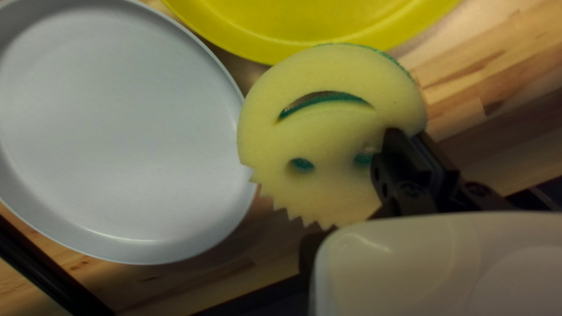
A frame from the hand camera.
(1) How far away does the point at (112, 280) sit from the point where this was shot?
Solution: Around 363 millimeters.
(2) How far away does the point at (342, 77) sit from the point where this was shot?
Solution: Around 135 millimeters.
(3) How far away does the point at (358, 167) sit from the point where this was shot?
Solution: Around 162 millimeters.
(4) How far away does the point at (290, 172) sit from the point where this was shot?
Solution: Around 168 millimeters.
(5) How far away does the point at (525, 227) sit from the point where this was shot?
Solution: Around 74 millimeters.
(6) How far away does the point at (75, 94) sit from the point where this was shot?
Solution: Around 257 millimeters.
